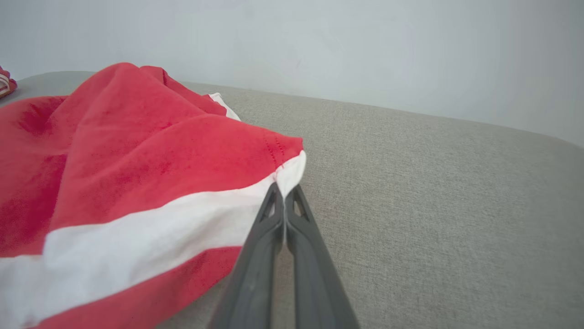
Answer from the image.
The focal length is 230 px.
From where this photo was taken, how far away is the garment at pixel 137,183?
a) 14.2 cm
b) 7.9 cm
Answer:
a) 14.2 cm
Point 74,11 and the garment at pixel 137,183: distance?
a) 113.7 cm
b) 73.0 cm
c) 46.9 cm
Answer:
b) 73.0 cm
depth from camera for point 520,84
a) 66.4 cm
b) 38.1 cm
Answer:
b) 38.1 cm
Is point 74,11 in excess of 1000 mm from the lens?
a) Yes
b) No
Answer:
b) No
